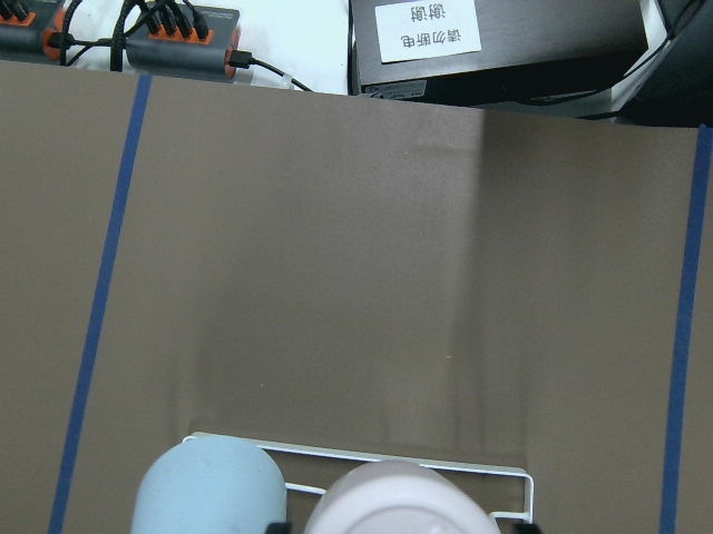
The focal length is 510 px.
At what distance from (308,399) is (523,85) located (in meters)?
0.312

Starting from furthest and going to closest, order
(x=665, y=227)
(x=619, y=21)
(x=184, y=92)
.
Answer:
(x=619, y=21) → (x=184, y=92) → (x=665, y=227)

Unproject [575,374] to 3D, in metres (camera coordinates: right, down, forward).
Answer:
(0.146, 0.073, 0.345)

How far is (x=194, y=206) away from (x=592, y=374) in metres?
0.299

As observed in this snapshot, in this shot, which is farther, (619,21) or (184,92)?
(619,21)

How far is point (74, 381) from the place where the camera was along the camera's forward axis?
36.2 centimetres

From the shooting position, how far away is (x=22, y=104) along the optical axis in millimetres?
389

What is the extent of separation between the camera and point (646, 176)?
0.357 metres

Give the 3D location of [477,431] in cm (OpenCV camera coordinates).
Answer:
(8.0, 11.1, 34.4)

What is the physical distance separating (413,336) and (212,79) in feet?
0.992

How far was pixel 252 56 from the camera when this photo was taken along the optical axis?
47.5cm

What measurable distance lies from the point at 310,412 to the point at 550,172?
0.236m

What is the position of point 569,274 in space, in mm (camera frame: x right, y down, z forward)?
(145, 6, 353)

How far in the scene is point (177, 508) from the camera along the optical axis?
219 millimetres

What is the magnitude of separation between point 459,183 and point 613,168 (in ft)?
0.350

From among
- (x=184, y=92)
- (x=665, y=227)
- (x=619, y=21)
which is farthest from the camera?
(x=619, y=21)

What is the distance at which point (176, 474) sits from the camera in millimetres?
239

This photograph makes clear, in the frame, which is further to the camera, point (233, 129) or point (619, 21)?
point (619, 21)

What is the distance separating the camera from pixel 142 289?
0.367m

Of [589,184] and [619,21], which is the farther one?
[619,21]

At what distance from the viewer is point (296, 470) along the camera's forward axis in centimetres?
34.5

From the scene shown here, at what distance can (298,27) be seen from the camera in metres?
0.495

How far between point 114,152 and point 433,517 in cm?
34.5
